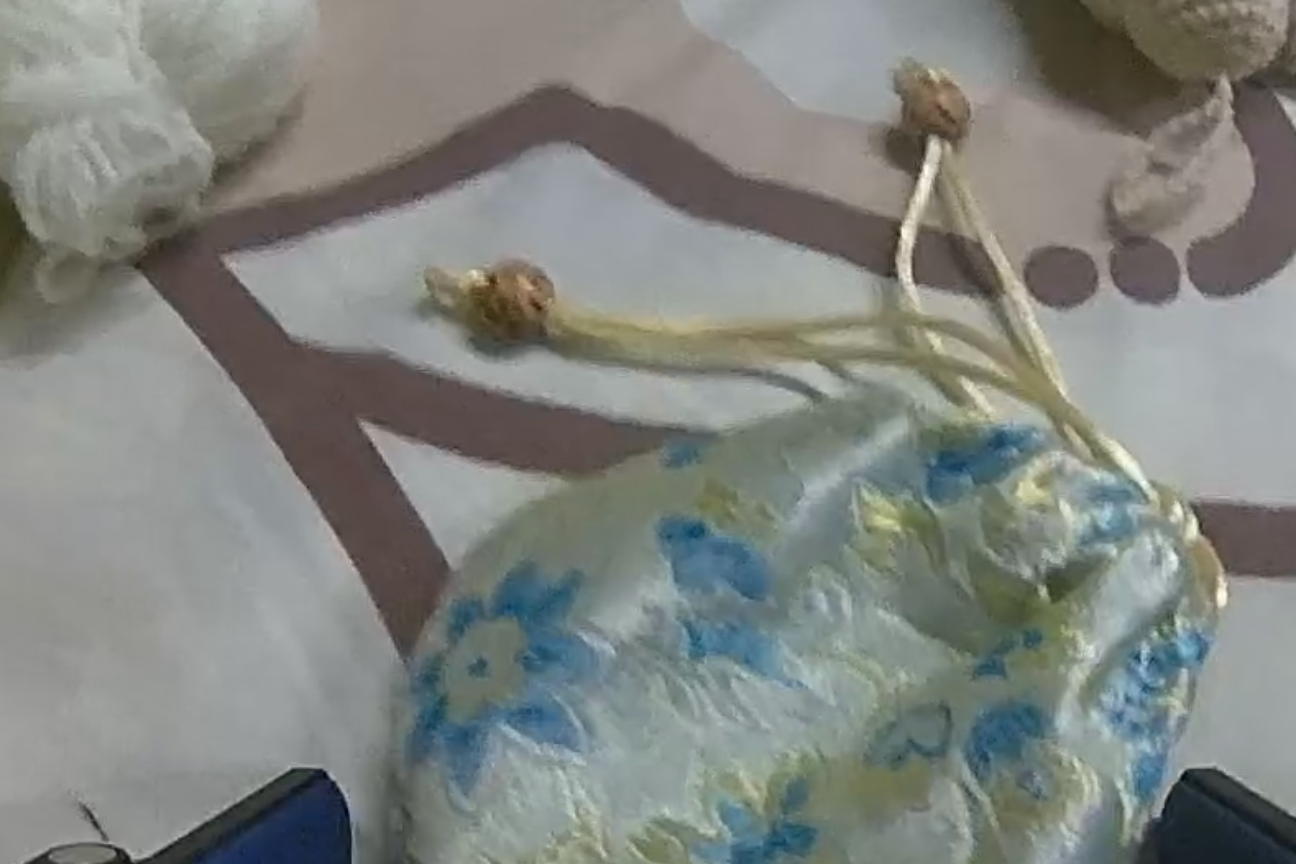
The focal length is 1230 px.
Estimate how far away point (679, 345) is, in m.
0.18
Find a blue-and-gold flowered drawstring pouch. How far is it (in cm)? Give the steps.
Position in the image: (789, 731)
Edges: (398, 809), (1151, 483)
Apparent span = √((1151 − 398)² + (809 − 483)²) = 821 px
Real span ≈ 9.5 cm
Distance = focal length × real span / apparent span = 1230 × 9.5 / 821 = 14.2 cm
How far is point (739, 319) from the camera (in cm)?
18.5
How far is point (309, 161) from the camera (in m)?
0.20
